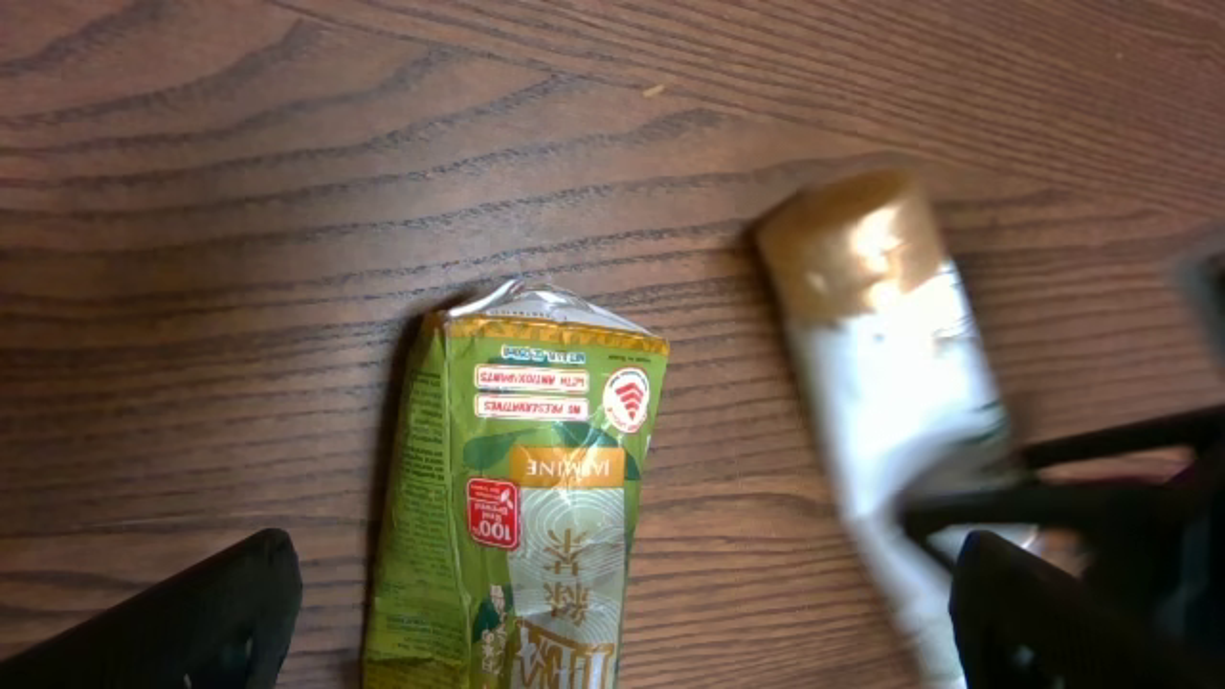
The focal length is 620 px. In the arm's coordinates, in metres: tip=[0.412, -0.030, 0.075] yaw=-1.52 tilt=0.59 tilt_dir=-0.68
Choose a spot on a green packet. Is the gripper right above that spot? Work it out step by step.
Green packet: at (533, 381)
Going straight down, the gripper lands at: (535, 501)
Offset right in the image ≈ -0.001 m
Offset up in the image ≈ 0.025 m
Image right, in the arm's axes = (cos(yaw), sin(yaw)) = (cos(-1.52), sin(-1.52)) = (0.051, -0.999)
Image up, in the arm's axes = (-sin(yaw), cos(yaw)) = (0.999, 0.051)
Move = offset right × image right + offset up × image up = -0.001 × (0.051, -0.999) + 0.025 × (0.999, 0.051) = (0.025, 0.002) m
Goal = tip + move = (0.412, -0.030) + (0.025, 0.002) = (0.437, -0.028) m
Distance to move = √(0.025² + 0.002²) = 0.025 m
Lined up (within 0.02 m)? 0.025 ≥ 0.02, so no
